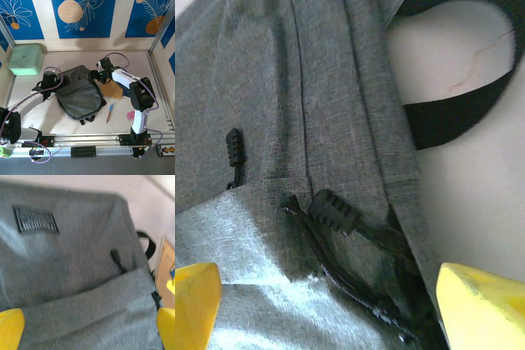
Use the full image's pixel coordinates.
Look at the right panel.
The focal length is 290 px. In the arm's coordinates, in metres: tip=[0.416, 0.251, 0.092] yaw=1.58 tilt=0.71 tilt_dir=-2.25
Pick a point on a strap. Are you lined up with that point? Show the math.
Strap: pixel (466, 109)
Going straight down, the gripper lands at: (370, 253)
Gap right in the image ~ 0.031 m
Gap up in the image ~ 0.063 m
Image right, in the arm's axes = (cos(yaw), sin(yaw)) = (cos(1.58), sin(1.58)) = (-0.009, 1.000)
Image up, in the arm's axes = (-sin(yaw), cos(yaw)) = (-1.000, -0.009)
Move = gap right * image right + gap up * image up = 0.031 * (-0.009, 1.000) + 0.063 * (-1.000, -0.009) = (-0.063, 0.030) m
Target = tip + move = (0.416, 0.251) + (-0.063, 0.030) = (0.353, 0.281) m
Length of the move = sqrt((-0.063)**2 + 0.030**2) = 0.070 m
Lined up (within 0.02 m)? 0.070 >= 0.02, so no
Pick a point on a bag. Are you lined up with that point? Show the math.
Bag: pixel (240, 109)
Going straight down, the gripper lands at: (370, 253)
Gap right in the image ~ -0.084 m
Gap up in the image ~ 0.069 m
Image right, in the arm's axes = (cos(yaw), sin(yaw)) = (cos(1.58), sin(1.58)) = (-0.009, 1.000)
Image up, in the arm's axes = (-sin(yaw), cos(yaw)) = (-1.000, -0.009)
Move = gap right * image right + gap up * image up = -0.084 * (-0.009, 1.000) + 0.069 * (-1.000, -0.009) = (-0.068, -0.085) m
Target = tip + move = (0.416, 0.251) + (-0.068, -0.085) = (0.348, 0.166) m
Length of the move = sqrt((-0.068)**2 + (-0.085)**2) = 0.109 m
Lined up (within 0.02 m)? 0.109 >= 0.02, so no
